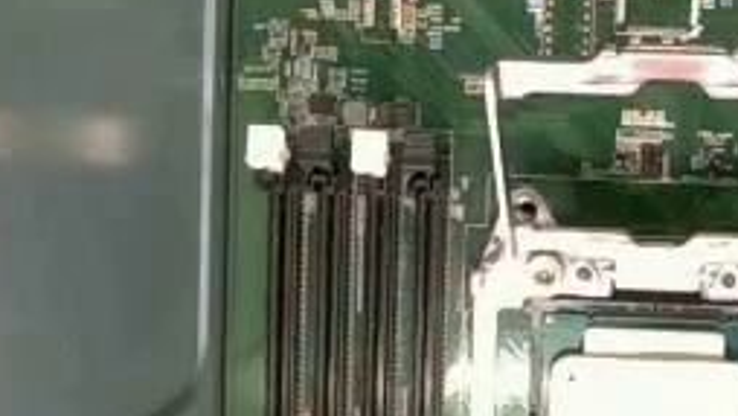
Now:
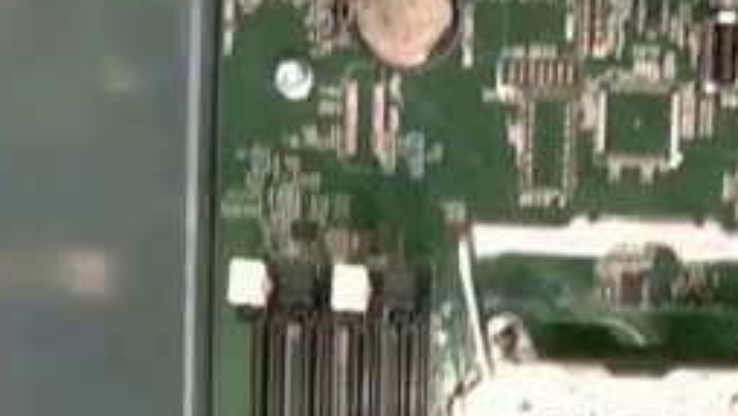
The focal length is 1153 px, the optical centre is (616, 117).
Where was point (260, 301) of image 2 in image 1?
[277, 167]
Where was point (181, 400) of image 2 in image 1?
[197, 272]
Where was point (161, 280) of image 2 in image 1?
[178, 145]
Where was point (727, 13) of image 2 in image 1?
out of view
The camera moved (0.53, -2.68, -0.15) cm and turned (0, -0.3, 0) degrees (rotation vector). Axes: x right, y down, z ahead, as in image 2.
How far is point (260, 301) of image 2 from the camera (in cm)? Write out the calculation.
Match in image 1: (277, 167)
Lens distortion: small
Without the rotation = (277, 167) rotated by (0, 0.3, 0) degrees = (284, 167)
Disparity in y = 167 − 301 = -134 px
Pixels from centre = 167 − 117 = 50 px
Depth = (focal length × move down − pixels from centre × move ahead) / disparity = (1153 × (-2.68) − 50 × (-0.15)) / (-134) = (-3090.04 − (-7.5)) / (-134) = -3082.54 / (-134) = 23.0 cm
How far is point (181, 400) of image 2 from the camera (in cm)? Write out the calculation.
Match in image 1: (197, 272)
Lens distortion: small
Without the rotation = (197, 272) rotated by (0, 0.3, 0) degrees = (204, 272)
Disparity in y = 272 − 400 = -128 px
Pixels from centre = 272 − 117 = 155 px
Depth = (focal length × move down − pixels from centre × move ahead) / disparity = (1153 × (-2.68) − 155 × (-0.15)) / (-128) = (-3090.04 − (-23.25)) / (-128) = -3066.79 / (-128) = 24.0 cm
